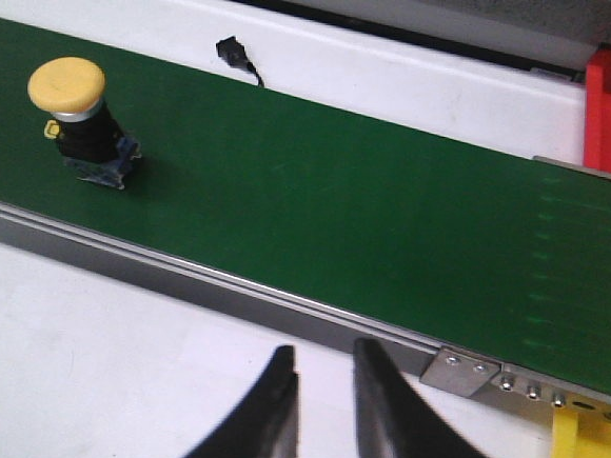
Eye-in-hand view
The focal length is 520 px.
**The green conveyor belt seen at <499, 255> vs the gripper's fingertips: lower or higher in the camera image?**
In the camera image, the green conveyor belt seen at <499, 255> appears higher than the gripper's fingertips.

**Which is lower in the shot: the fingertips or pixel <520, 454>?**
In the shot, pixel <520, 454> appears lower than the fingertips.

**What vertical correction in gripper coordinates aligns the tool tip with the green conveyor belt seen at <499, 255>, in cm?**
The gripper's vertical error to the green conveyor belt seen at <499, 255>, expressed in its own frame, is 4.8 centimetres down.

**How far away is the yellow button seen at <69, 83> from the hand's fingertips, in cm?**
The yellow button seen at <69, 83> is 22.0 centimetres away.

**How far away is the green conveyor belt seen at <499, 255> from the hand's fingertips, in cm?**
The green conveyor belt seen at <499, 255> is 22.5 centimetres away.

